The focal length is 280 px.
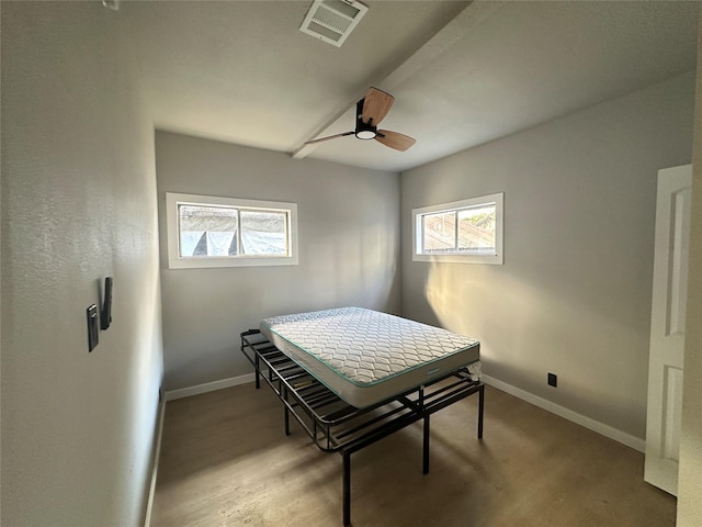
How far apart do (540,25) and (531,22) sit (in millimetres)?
57

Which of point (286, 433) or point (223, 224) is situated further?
point (223, 224)

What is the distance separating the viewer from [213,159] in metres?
2.86

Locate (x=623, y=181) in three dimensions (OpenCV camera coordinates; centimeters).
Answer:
(201, -60, 205)

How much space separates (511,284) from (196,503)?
118 inches

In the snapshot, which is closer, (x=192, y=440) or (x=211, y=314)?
(x=192, y=440)

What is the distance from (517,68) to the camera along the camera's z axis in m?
1.73

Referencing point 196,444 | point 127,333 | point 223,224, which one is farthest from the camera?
point 223,224

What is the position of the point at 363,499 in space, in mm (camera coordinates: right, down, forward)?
(74, 1374, 1627)

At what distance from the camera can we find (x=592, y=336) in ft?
7.34

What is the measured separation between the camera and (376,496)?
5.39 ft

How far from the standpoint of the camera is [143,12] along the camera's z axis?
1321 mm

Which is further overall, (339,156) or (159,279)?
(339,156)

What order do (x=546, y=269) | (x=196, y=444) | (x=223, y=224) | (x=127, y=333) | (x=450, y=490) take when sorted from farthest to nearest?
(x=223, y=224)
(x=546, y=269)
(x=196, y=444)
(x=450, y=490)
(x=127, y=333)

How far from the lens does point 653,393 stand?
68.9 inches

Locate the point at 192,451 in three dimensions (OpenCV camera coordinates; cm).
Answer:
(-115, 137, 203)

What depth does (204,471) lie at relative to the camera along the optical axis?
1850 millimetres

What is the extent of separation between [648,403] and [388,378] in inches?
66.7

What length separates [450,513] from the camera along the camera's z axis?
1.54m

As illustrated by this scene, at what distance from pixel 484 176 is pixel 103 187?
10.3 ft

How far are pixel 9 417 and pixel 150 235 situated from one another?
77.5 inches

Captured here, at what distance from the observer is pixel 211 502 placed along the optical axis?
1621 millimetres

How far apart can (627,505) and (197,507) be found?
2.45m
